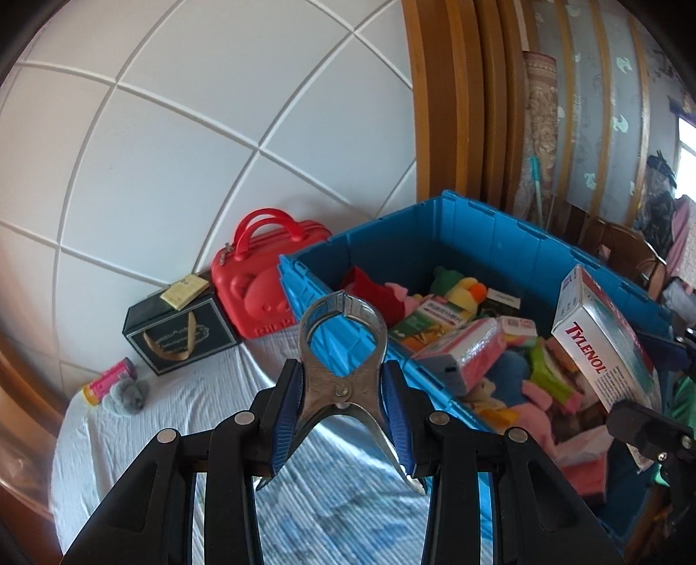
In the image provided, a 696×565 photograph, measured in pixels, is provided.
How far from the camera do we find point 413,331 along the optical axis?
0.402 meters

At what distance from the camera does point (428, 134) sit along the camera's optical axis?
23.87 inches

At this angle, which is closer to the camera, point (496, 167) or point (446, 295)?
point (446, 295)

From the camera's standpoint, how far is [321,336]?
341mm

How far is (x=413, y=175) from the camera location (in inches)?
31.42

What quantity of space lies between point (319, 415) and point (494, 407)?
25.6 cm

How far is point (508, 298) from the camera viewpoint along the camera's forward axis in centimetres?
46.9

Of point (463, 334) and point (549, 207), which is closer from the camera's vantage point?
point (463, 334)

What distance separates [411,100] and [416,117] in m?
0.102

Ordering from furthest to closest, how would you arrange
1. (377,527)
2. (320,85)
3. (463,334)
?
1. (320,85)
2. (377,527)
3. (463,334)

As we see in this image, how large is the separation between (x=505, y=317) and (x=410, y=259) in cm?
26.7

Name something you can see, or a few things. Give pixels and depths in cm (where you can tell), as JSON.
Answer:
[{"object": "black box", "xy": [179, 335], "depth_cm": 57.2}, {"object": "blue bin", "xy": [500, 235], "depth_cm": 46.0}, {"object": "white padded wall", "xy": [174, 152], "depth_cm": 45.6}, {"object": "red case", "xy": [266, 287], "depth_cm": 57.2}, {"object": "pink tube", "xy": [109, 380]}]

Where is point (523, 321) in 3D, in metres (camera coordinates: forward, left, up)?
(0.336, -0.268, -0.037)

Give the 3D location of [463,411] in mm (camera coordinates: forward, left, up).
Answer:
(181, -94, -89)

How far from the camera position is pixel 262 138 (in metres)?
0.541

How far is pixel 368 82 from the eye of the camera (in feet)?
1.824

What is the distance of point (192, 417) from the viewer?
51.2 centimetres

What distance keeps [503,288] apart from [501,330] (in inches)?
9.39
